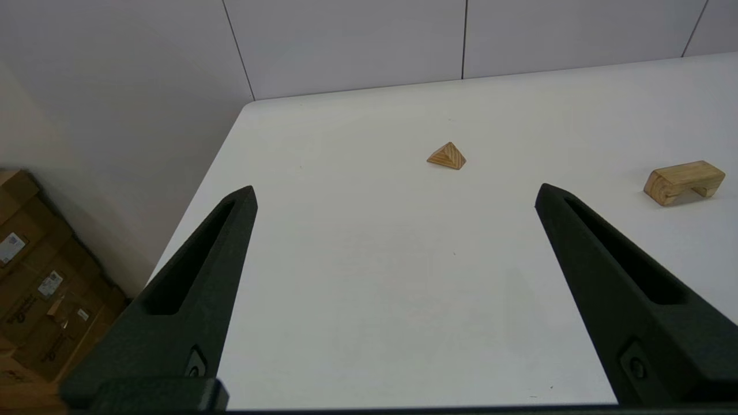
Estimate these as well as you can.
Please report the distance between the lens and point (479,100). roughly 24.8 in
Please report the distance between the lens and the triangular block at (447,156). roughly 19.2 in
Please report the distance between the lens and point (575,185). roughly 17.4 in
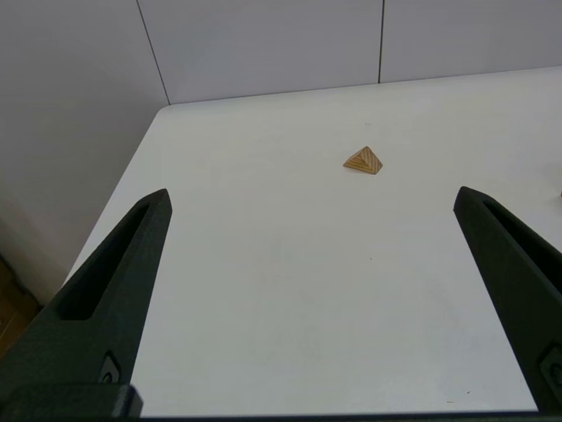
Please report the distance between the lens and point (295,121). roughly 24.4 in
Please report the distance between the lens and the triangular building block at (363,161). roughly 19.3 in
Please report the distance between the lens and point (138,223). roughly 4.1 in
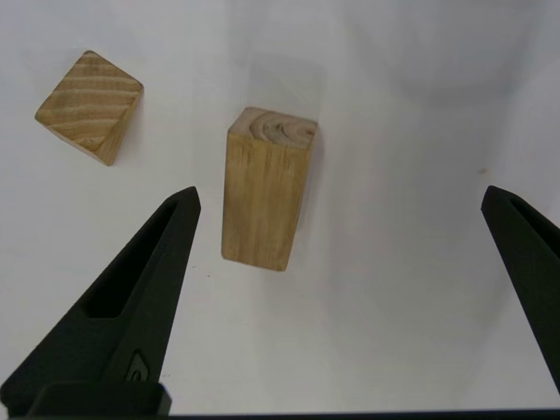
Please report the distance between the lens and the chunky light-brown wooden arched block at (263,187). roughly 5.5 in
Please report the distance between the lens and the small grainy wooden wedge at (90,106). roughly 6.2 in
Please report the distance between the lens and point (216,80). roughly 6.1 in
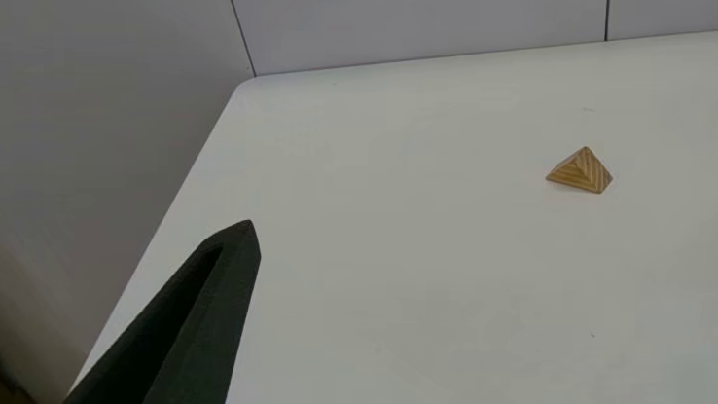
Please report the distance between the lens and point (297,275). roughly 17.9 in
Please report the distance between the lens and point (465,180). roughly 20.3 in
Please report the distance between the lens and point (660,135). roughly 20.4 in
